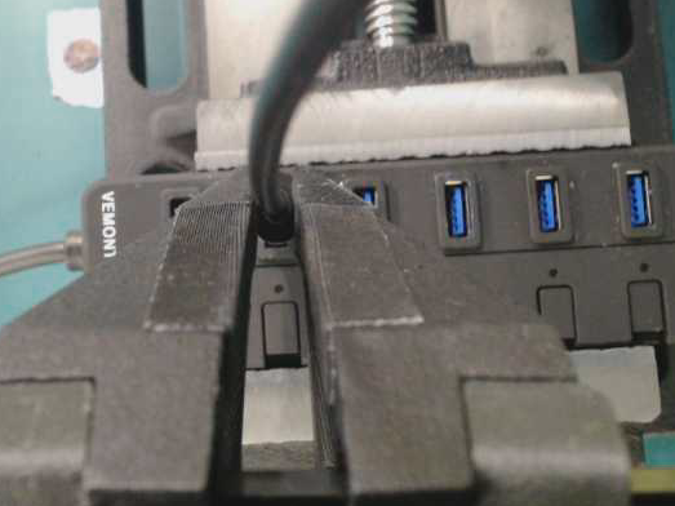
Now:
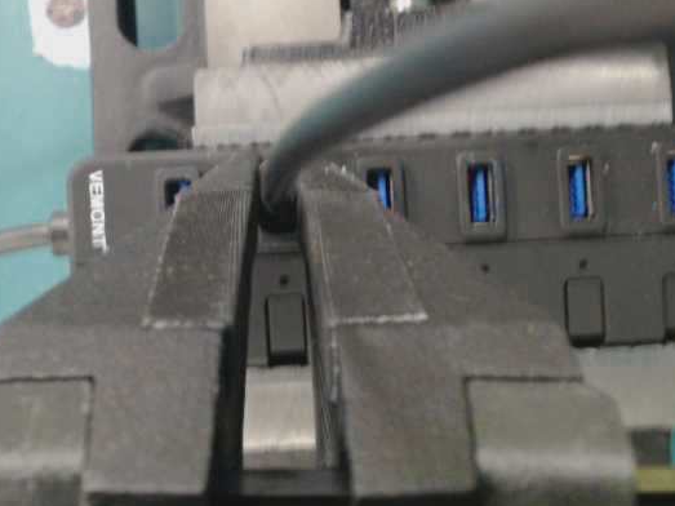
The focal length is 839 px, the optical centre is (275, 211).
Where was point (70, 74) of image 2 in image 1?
[84, 113]
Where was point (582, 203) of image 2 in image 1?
[552, 217]
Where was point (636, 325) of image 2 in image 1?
[605, 330]
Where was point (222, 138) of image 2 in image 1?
[222, 163]
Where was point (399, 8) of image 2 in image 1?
[381, 47]
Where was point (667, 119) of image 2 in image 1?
[626, 141]
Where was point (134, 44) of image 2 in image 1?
[144, 85]
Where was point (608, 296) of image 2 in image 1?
[577, 302]
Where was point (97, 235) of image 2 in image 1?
[108, 250]
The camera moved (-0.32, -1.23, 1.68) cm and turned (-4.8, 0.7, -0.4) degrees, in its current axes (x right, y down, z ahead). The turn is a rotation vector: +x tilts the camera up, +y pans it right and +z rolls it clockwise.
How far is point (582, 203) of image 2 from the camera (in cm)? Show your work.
In image 1: (552, 217)
Lens distortion: small
With the camera's turn undone = (552, 217) rotated by (4.8, -0.7, 0.4) degrees = (542, 149)
Disparity in y = 149 - 203 = -54 px
Pixels from centre = 149 - 211 = -62 px
Depth = (focal length * move down - pixels from centre * move ahead) / disparity = (839 * (-1.23) - (-62) * 1.68) / (-54) = (-1031.97 - (-104.16)) / (-54) = -927.81 / (-54) = 17.2 cm
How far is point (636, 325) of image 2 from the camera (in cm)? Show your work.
In image 1: (605, 330)
Lens distortion: small
With the camera's turn undone = (605, 330) rotated by (4.8, -0.7, 0.4) degrees = (590, 261)
Disparity in y = 261 - 325 = -64 px
Pixels from centre = 261 - 211 = 50 px
Depth = (focal length * move down - pixels from centre * move ahead) / disparity = (839 * (-1.23) - 50 * 1.68) / (-64) = (-1031.97 - 84) / (-64) = -1115.97 / (-64) = 17.4 cm
